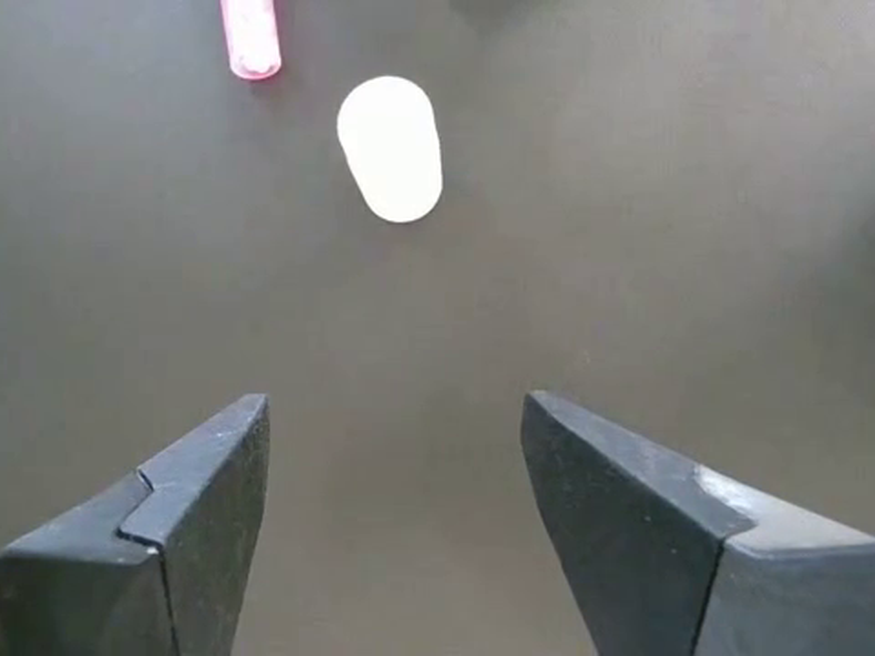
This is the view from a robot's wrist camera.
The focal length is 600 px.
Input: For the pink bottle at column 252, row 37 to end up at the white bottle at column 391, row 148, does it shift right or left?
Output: Right
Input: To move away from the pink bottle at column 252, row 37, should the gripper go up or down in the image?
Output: Down
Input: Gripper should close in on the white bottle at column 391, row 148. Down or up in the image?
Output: Up
